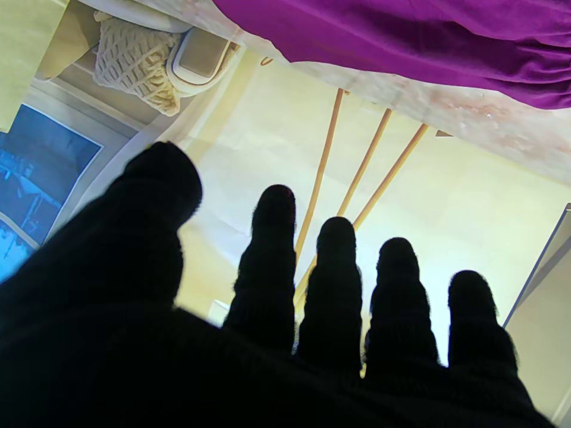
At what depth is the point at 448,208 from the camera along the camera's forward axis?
484mm

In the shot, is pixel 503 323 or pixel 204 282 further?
pixel 204 282

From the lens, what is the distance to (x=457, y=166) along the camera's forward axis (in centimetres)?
48.0

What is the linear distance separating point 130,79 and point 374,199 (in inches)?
21.06

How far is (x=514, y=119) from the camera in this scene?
1.028 feet

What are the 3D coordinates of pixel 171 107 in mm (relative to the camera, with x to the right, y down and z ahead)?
(-226, -215, 675)

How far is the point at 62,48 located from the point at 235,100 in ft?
1.147

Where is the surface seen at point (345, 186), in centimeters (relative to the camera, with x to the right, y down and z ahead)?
(10.7, -4.9, 56.1)

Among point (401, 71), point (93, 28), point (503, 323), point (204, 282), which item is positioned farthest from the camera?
point (93, 28)

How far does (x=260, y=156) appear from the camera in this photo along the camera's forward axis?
627 millimetres

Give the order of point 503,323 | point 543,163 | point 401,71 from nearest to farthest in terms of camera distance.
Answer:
point 401,71, point 543,163, point 503,323

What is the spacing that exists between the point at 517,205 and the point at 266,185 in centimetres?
41.3

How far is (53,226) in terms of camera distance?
626 millimetres

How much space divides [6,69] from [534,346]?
73.9 cm

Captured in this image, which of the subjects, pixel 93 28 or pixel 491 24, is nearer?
pixel 491 24

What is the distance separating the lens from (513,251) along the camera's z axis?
44.2cm

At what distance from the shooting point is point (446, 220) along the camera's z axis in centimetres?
48.4

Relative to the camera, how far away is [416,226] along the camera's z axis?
50.5 cm

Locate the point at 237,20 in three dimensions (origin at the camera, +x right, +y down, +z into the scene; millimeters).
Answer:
(-55, -224, 379)

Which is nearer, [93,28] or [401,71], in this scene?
[401,71]

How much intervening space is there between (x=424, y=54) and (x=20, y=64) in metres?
0.425

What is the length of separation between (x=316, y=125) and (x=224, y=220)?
0.792ft

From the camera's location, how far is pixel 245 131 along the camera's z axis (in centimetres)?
64.3
